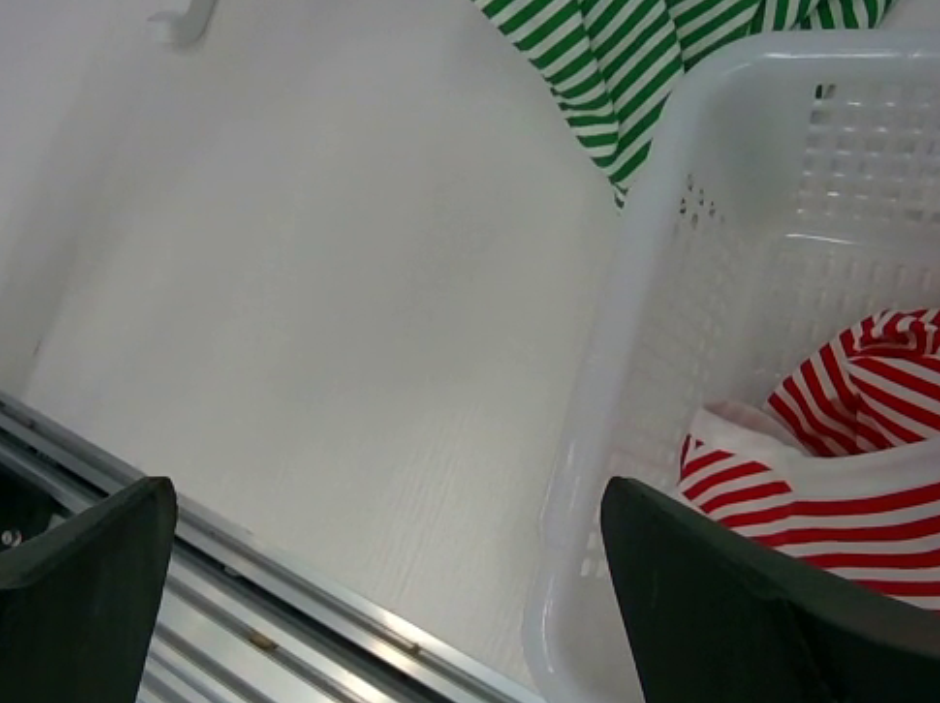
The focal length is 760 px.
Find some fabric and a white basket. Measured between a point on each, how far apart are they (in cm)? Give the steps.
Fabric: pixel (613, 4), depth: about 31.9 cm
White basket: pixel (820, 175), depth: about 31.8 cm
Gap in the image plane: about 11.3 cm
Depth gap = 31.9 - 31.8 = 0.1 cm
Total distance = sqrt(gap in the image plane^2 + depth gap^2) = sqrt(11.3^2 + 0.1^2) = 11.3 cm
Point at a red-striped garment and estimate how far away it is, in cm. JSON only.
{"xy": [867, 471], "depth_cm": 23.6}
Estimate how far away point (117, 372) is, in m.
0.533
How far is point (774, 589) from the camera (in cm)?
8.7
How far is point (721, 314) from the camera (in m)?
0.349
